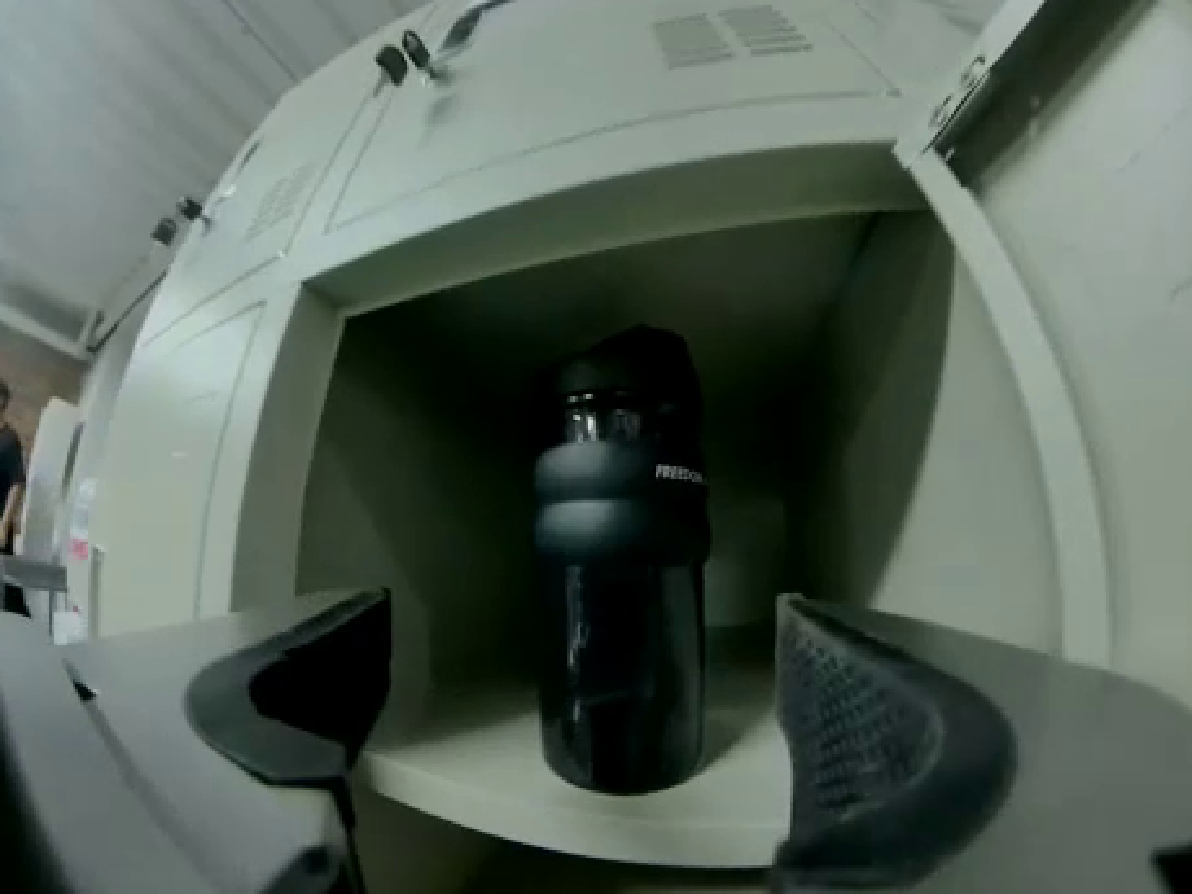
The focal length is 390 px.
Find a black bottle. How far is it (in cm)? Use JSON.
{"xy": [623, 568], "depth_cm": 15.2}
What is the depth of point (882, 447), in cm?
17.7
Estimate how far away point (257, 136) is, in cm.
36.8
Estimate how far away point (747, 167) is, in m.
0.11
